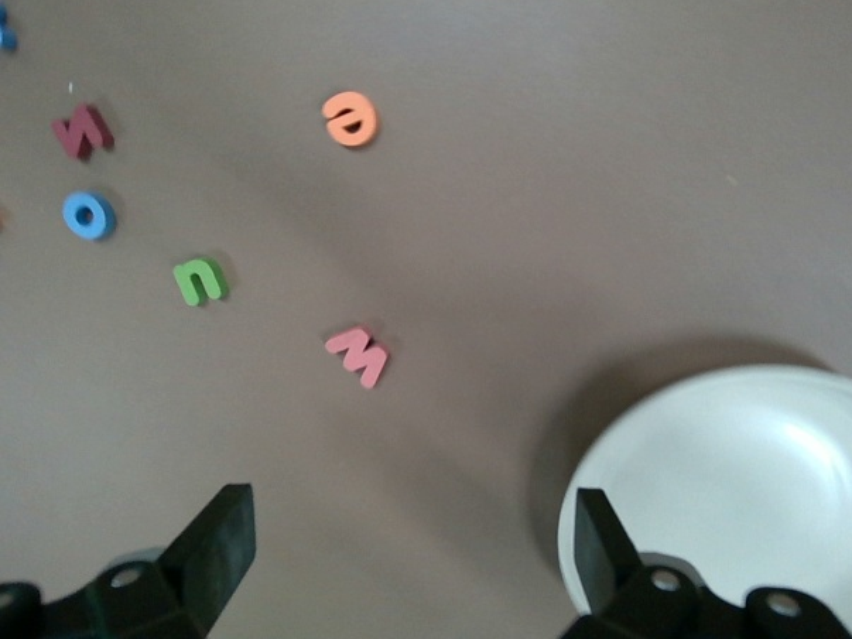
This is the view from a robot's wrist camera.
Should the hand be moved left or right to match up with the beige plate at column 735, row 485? Right.
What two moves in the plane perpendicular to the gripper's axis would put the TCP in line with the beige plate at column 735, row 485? Right by 6.6 inches; down by 2.3 inches.
